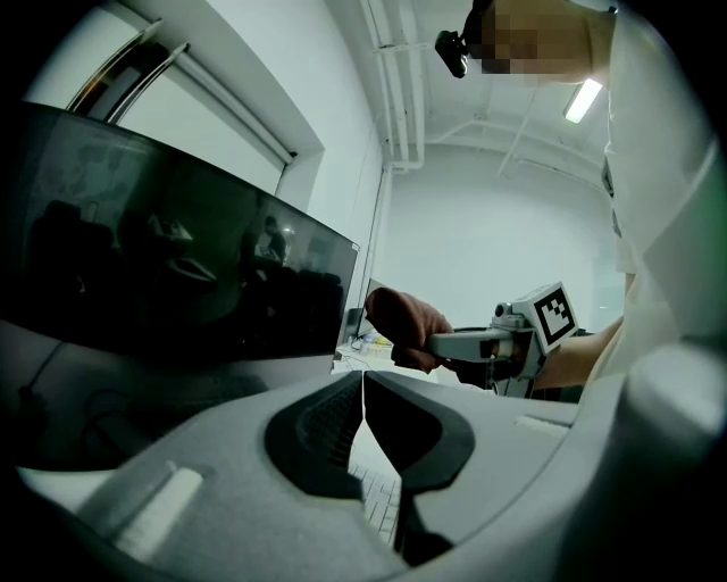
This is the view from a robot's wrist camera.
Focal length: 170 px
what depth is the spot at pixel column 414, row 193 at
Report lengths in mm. It's 2018 mm away.
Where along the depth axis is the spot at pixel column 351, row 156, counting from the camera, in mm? About 1009 mm from the camera.
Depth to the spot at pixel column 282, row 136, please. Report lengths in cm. Looks like 60.8 cm.
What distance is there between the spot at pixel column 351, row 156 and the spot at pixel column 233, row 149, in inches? Around 30.9 in.
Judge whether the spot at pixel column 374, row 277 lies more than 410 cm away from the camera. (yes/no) no
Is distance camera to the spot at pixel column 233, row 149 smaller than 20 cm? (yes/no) no
